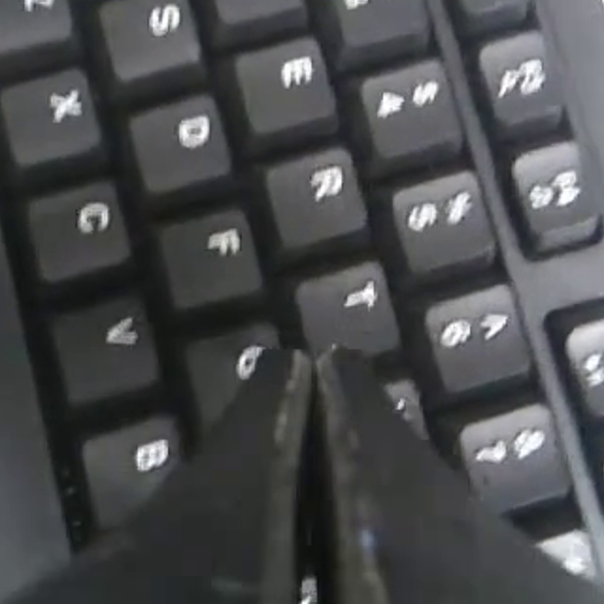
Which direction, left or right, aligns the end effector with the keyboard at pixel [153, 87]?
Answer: Relative to my fingers, the keyboard at pixel [153, 87] is on my left.
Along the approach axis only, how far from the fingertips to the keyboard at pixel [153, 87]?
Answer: The fingertips would come level with the keyboard at pixel [153, 87] after a forward move of 0.049 meters.
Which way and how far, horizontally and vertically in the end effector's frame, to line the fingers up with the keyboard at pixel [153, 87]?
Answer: To line the gripper up with the keyboard at pixel [153, 87] in its own frame, it should move 0.025 meters to the left and 0.038 meters up.
